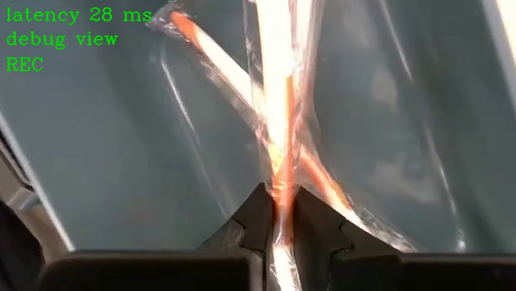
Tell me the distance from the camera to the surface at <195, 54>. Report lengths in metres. The surface at <195, 54> sits about 0.14 metres away.
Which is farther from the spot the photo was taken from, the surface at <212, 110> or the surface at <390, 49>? The surface at <212, 110>, by depth.
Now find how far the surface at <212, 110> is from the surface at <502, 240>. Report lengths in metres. Just about 0.14 metres.
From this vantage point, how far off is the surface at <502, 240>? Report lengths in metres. 0.11 metres, roughly.
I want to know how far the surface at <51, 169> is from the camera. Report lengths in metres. 0.09 metres.
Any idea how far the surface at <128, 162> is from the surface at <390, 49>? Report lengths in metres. 0.12 metres
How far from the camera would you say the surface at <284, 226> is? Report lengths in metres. 0.09 metres.
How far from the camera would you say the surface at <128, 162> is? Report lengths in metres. 0.12 metres.
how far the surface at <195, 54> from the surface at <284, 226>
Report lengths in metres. Just about 0.10 metres.
